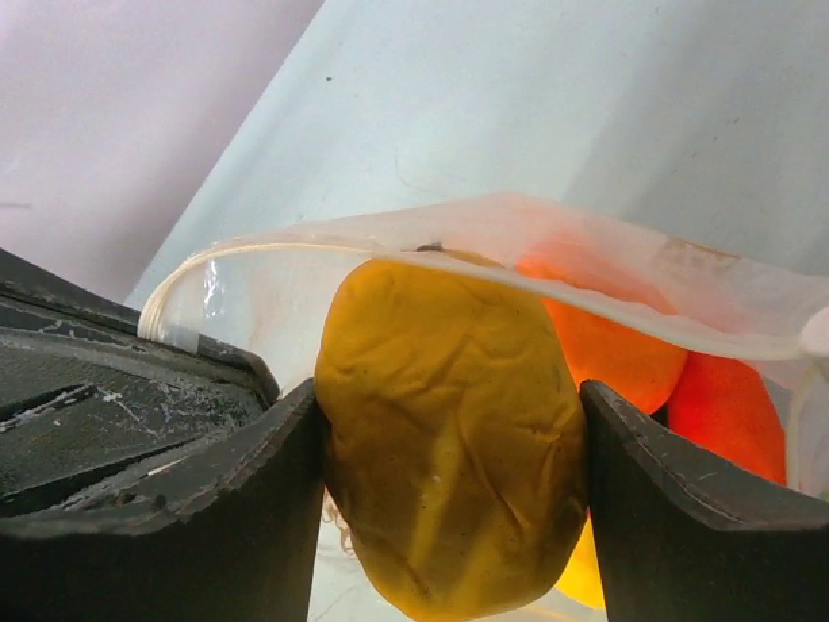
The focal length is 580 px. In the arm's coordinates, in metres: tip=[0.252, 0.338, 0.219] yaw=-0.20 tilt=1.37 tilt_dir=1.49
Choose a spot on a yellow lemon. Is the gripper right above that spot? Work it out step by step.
Yellow lemon: at (445, 386)
Where the gripper would land: (458, 393)
Gap right in the image ≈ 0.014 m (measured parallel to the ground, though from here the point appears left of the landing spot)
Gap up in the image ≈ -0.009 m
Image right, in the arm's axes = (cos(yaw), sin(yaw)) = (cos(-0.20), sin(-0.20)) = (0.980, -0.199)
Image up, in the arm's axes = (-sin(yaw), cos(yaw)) = (0.199, 0.980)
Move = gap right × image right + gap up × image up = 0.014 × (0.980, -0.199) + (-0.009) × (0.199, 0.980) = (0.012, -0.012) m
Goal = tip + move = (0.252, 0.338) + (0.012, -0.012) = (0.264, 0.326) m
Length of the move = √(0.012² + (-0.012)²) = 0.017 m
Lined up (within 0.02 m)? 0.017 < 0.02, so yes
